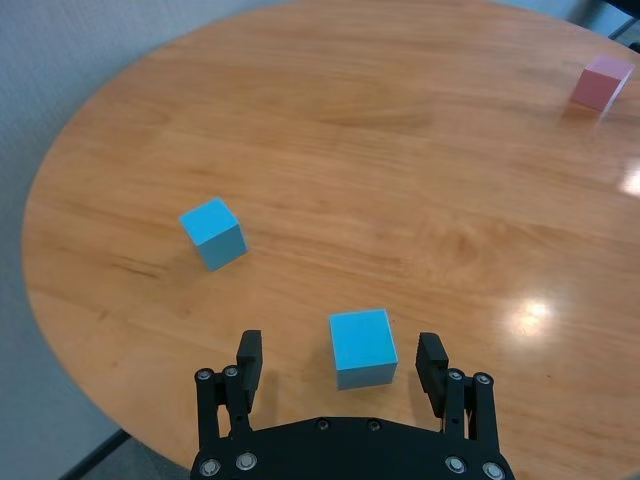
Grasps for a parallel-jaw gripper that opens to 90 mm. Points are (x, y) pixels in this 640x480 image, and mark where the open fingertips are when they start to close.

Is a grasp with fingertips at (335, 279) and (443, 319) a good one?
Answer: No

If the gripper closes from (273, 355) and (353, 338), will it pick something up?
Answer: No

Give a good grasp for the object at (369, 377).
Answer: [[312, 361], [408, 353]]

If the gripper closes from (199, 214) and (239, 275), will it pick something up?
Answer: Yes

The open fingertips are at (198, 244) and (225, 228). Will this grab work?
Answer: No

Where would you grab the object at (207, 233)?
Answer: [[182, 261], [251, 224]]

